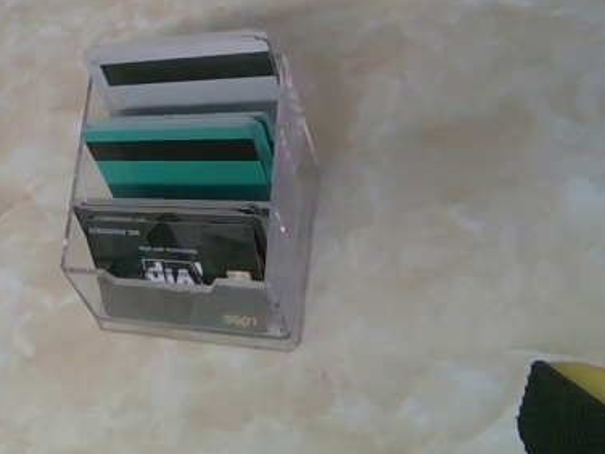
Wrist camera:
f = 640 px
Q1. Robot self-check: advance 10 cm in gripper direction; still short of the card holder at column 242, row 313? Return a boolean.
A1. true

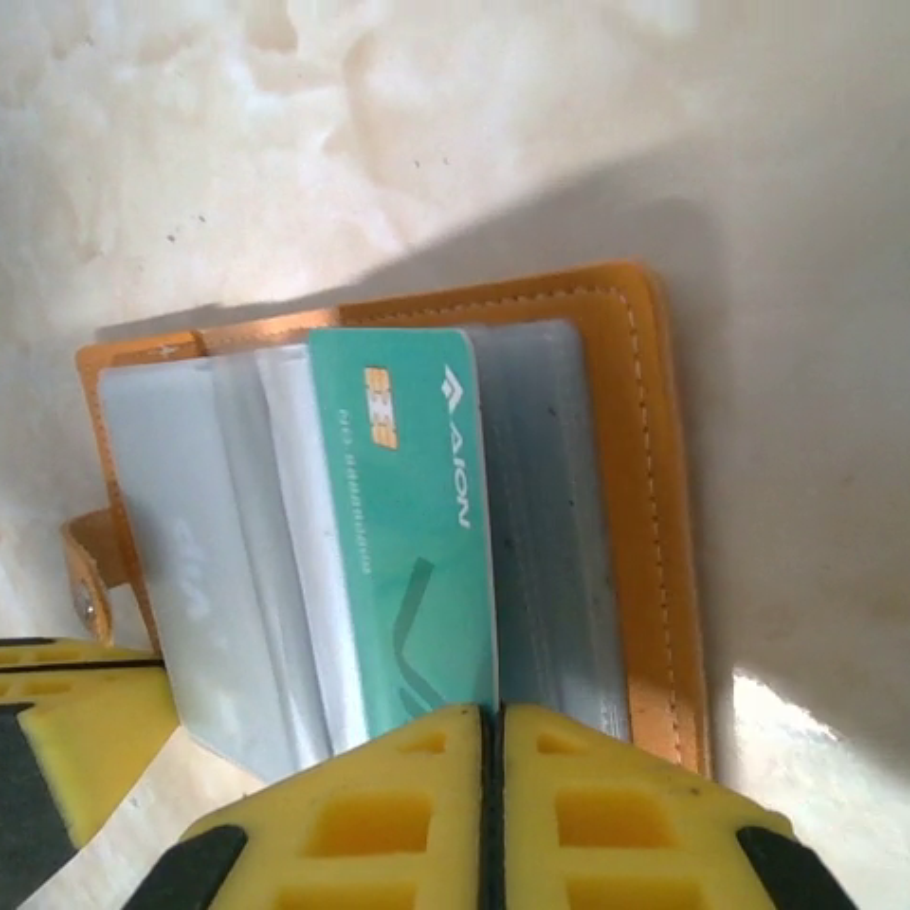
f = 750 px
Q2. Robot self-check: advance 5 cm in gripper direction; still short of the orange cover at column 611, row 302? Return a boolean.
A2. false

